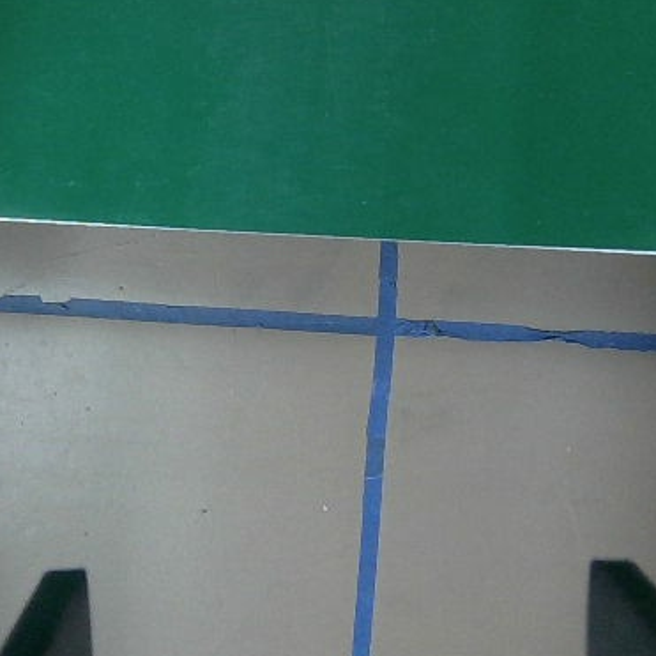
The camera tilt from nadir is 8°.
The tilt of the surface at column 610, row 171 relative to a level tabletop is 3°.
